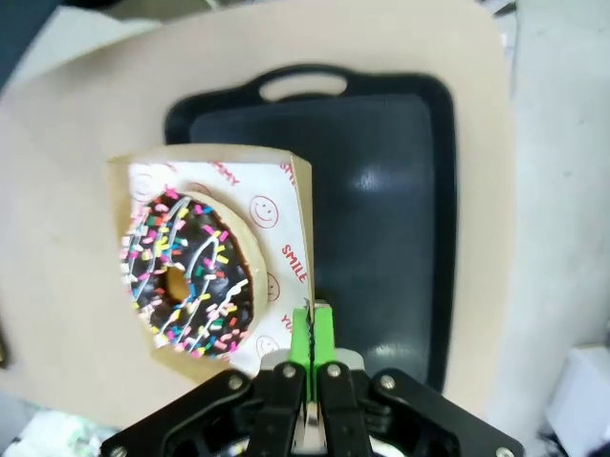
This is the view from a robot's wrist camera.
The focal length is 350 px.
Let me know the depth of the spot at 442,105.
The camera is 30.2 cm from the spot at 442,105.
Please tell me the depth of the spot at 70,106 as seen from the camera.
Around 34.6 cm.
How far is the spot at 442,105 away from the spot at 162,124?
My estimate is 29.0 cm.
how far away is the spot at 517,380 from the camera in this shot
Roughly 137.8 cm from the viewpoint.
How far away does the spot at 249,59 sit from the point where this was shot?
32.2 cm.
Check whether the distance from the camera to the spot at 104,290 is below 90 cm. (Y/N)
Y
